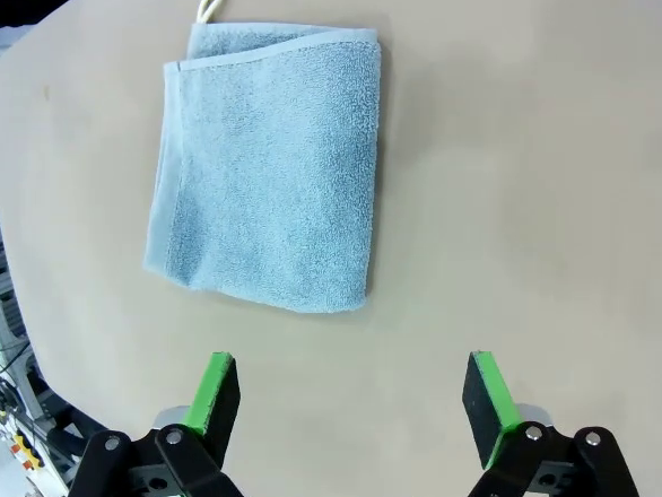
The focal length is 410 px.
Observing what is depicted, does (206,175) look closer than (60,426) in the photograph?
Yes

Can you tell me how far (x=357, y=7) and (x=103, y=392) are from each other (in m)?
0.58

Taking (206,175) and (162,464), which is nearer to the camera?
(162,464)

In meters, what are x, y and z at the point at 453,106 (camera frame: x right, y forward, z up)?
(0.071, 0.221, 0.083)

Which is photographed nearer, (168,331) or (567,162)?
(567,162)

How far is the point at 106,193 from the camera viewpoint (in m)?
0.38

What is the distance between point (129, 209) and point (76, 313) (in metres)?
0.23

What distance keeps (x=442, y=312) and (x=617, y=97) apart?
0.17 meters

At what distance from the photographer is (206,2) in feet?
0.88

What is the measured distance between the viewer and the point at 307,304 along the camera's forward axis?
27.5 cm

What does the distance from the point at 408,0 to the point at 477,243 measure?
0.506 feet

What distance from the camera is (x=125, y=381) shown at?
464 mm

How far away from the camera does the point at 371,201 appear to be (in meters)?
0.25

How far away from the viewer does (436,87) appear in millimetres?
222

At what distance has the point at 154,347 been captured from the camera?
409 millimetres

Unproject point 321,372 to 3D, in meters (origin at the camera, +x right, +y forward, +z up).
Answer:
(-0.008, 0.317, -0.099)

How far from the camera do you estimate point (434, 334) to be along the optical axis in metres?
0.27

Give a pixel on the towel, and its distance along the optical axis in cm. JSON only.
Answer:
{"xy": [270, 165], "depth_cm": 28.0}
